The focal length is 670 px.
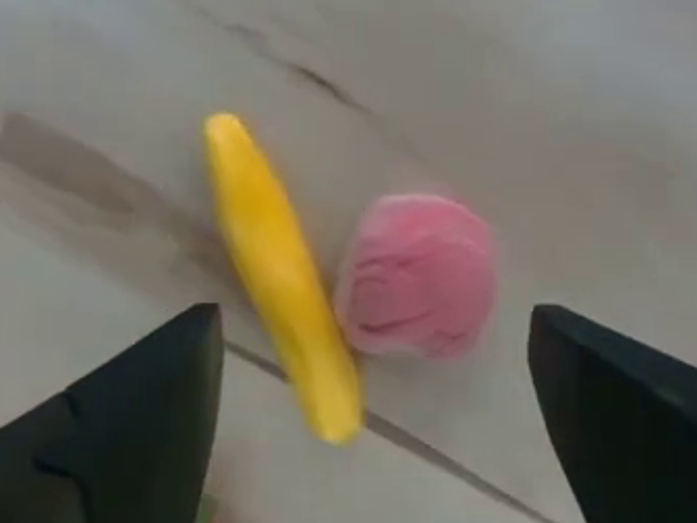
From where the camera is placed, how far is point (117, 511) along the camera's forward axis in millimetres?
63

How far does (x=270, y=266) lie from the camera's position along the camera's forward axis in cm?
12.2

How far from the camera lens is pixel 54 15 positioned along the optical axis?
12.3 centimetres

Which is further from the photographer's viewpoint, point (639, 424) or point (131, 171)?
point (131, 171)

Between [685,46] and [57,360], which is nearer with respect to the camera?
[685,46]

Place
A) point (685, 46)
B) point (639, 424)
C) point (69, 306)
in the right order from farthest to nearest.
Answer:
point (69, 306) > point (685, 46) > point (639, 424)

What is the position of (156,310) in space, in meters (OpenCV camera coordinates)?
(-0.040, 0.010, 0.140)

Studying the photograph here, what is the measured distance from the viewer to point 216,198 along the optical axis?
0.123 m

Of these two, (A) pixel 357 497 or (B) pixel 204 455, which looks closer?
(B) pixel 204 455

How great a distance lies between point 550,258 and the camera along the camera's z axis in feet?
0.427

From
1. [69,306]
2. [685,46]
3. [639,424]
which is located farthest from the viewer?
[69,306]

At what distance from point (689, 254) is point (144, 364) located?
101 mm

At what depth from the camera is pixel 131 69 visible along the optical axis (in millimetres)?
125

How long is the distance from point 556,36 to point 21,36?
100 millimetres

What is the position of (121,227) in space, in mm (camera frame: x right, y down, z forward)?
(-46, -7, 135)

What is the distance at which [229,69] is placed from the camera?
0.406ft

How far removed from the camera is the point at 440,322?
12.3cm

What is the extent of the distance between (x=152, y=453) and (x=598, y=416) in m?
0.055

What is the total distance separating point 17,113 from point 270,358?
0.231 ft

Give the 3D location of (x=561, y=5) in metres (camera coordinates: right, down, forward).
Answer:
(0.037, -0.045, 0.116)

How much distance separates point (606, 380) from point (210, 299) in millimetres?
81

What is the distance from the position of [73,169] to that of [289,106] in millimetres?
46

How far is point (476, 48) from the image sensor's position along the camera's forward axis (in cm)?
11.9
